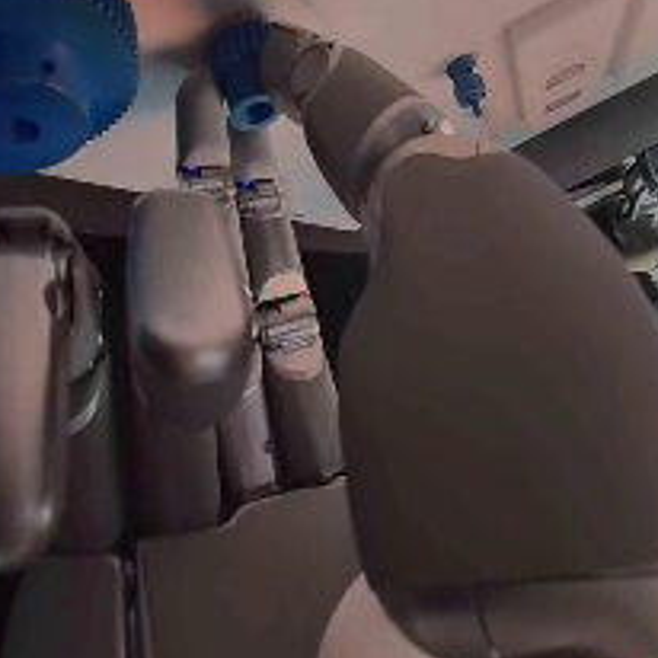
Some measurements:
### How far is the blue gear at pixel [17, 49] from me, looking through this camera?
6.8 cm

### Compare the depth of point [151, 68] and point [627, 186]. Which is farther?
point [627, 186]

### Which is further into the scene, point [595, 94] or the small blue peg at pixel [241, 62]?
point [595, 94]

### Estimate the distance between the camera and point [78, 154].
13.5 cm

### how far away is the small blue peg at pixel [241, 62] from point [627, 186]
158.4 cm

### I need to know: is point [27, 71] nearer the camera than point [151, 33] is?
yes

### Depth to point [650, 228], please.
129.6 cm

